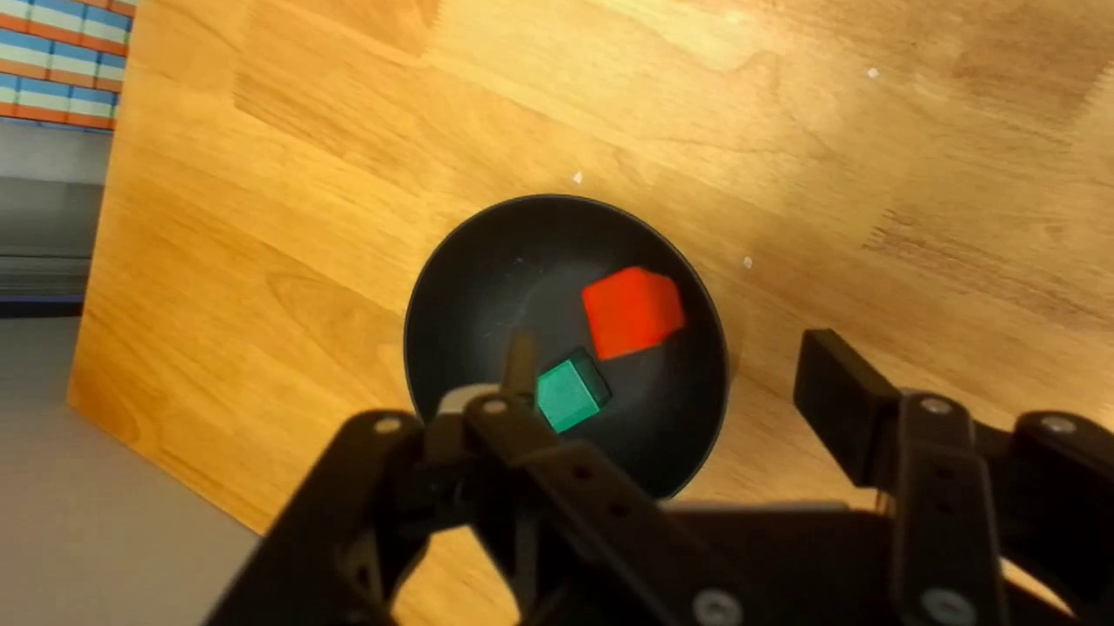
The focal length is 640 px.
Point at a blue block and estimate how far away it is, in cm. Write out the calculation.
Location: (570, 395)
Endpoints: (553, 367), (586, 419)
Size in the image = √((586 − 553)² + (419 − 367)²) = 62 px
Physical size ≈ 3.5 cm
Depth = focal length × physical size / size in the image = 640 × 3.5 / 62 = 36.1 cm
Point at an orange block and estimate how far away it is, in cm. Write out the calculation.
Location: (623, 313)
Endpoints: (624, 269), (644, 350)
Size in the image = √((644 − 624)² + (350 − 269)²) = 83 px
Physical size ≈ 4.4 cm
Depth = focal length × physical size / size in the image = 640 × 4.4 / 83 = 33.9 cm
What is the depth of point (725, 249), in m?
0.34
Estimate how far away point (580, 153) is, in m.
0.36
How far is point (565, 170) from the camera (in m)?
0.37
